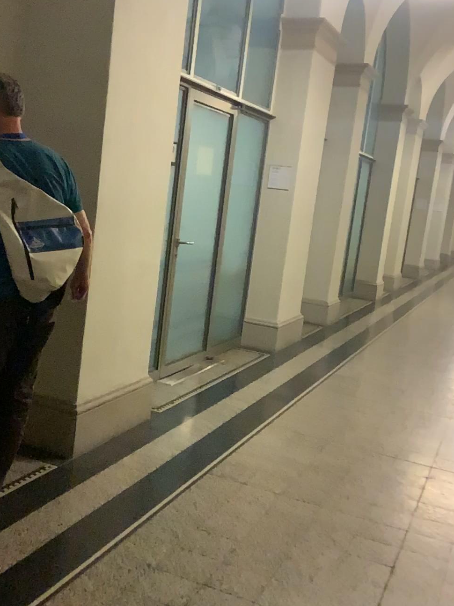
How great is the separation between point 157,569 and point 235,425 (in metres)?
1.88

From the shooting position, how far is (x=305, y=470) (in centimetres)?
407

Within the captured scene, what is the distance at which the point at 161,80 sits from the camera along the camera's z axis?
4142 millimetres

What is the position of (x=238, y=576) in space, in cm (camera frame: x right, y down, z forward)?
(4, 104, 289)

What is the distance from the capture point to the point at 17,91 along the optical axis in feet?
12.4

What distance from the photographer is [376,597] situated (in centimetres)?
287

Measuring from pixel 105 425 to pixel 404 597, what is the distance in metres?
2.06

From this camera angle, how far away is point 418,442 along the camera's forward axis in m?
4.74

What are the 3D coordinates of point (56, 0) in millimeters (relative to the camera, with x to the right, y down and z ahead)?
(-854, -1516, 3666)

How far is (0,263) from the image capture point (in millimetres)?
2875

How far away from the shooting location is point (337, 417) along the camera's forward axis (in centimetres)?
504

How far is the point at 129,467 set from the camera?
381 centimetres

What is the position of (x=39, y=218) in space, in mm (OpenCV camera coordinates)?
(-740, -334, 2894)

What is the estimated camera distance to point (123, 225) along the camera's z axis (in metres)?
4.07

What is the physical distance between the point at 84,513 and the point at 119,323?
4.19 feet

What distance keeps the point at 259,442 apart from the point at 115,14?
2503 millimetres
